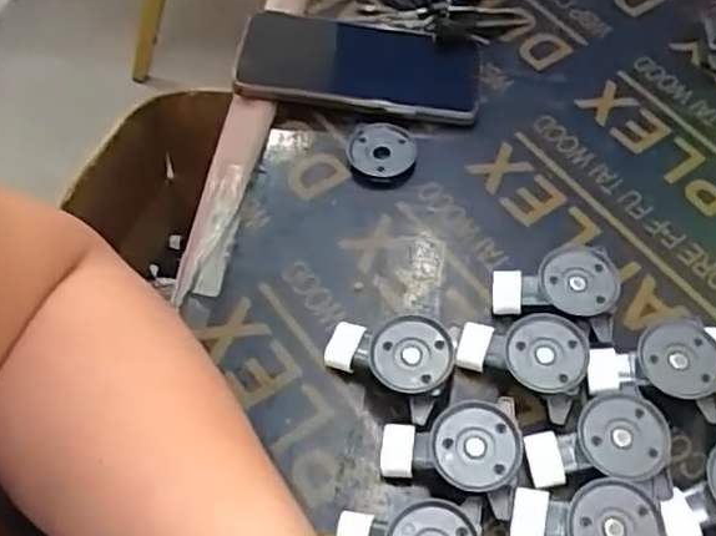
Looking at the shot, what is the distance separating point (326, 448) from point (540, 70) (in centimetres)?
30.2

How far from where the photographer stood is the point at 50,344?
34.4 cm

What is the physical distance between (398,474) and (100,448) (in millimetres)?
137

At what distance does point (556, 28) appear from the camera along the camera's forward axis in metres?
0.543

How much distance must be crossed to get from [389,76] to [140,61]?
99.2 centimetres

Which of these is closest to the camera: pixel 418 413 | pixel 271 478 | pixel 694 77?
pixel 271 478

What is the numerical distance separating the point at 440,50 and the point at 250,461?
1.100 ft

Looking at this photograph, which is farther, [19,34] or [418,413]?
[19,34]

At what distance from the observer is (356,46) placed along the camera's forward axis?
541 mm

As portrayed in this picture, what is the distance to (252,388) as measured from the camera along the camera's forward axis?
0.408 metres

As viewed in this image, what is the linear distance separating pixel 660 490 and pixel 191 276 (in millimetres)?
274

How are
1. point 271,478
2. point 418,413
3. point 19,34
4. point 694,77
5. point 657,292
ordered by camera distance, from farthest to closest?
point 19,34 → point 694,77 → point 657,292 → point 418,413 → point 271,478

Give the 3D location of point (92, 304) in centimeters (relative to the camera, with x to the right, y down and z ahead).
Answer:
(-12.2, 1.7, 36.3)

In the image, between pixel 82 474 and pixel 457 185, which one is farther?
pixel 457 185

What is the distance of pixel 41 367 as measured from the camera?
1.114ft

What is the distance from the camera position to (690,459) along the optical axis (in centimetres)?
38.5

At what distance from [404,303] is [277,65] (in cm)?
23.6

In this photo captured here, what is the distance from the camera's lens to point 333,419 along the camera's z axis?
0.398 m

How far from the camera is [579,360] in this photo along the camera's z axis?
15.26 inches

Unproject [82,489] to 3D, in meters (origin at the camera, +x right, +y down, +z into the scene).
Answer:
(-0.111, 0.090, 0.322)

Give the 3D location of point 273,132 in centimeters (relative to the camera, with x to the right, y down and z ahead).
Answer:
(-5.4, -8.8, 50.0)

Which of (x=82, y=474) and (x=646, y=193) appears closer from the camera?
(x=82, y=474)

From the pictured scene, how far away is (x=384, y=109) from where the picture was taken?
49.4 cm
